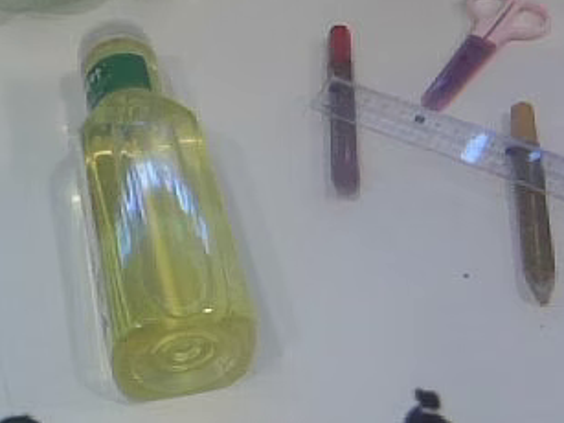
**Question:** For pixel (349, 295) and pixel (107, 319), whose distance to the camera is larger? Tell me briefly.
**Answer:** When pixel (349, 295) and pixel (107, 319) are compared by camera distance, the farther is pixel (349, 295).

**Question:** For pixel (180, 273) and pixel (166, 80), whose distance to the camera is larger? Tell me briefly.
**Answer:** When pixel (180, 273) and pixel (166, 80) are compared by camera distance, the farther is pixel (166, 80).

**Question:** How far are pixel (180, 273) and pixel (173, 234) from each other? Round it. Tell me briefly.
**Answer:** The straight-line distance between pixel (180, 273) and pixel (173, 234) is 0.02 m.

**Question:** Is pixel (173, 234) less than 0.2 m from the camera?
**Answer:** no

**Question:** What distance is pixel (351, 396) from the camera at? Round it. Tell me briefly.
**Answer:** Pixel (351, 396) appears at a camera distance of 0.40 m.

